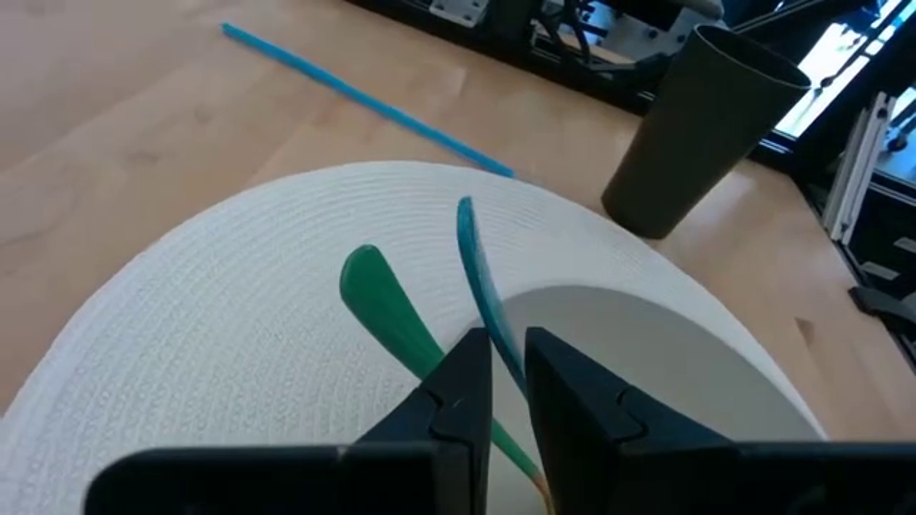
> Horizontal alignment with the thin blue stick at [265, 47] requires moving which way, left or right?
left
> how about the thin blue stick at [265, 47], up or down from the gripper's centerline in the gripper cam?
up
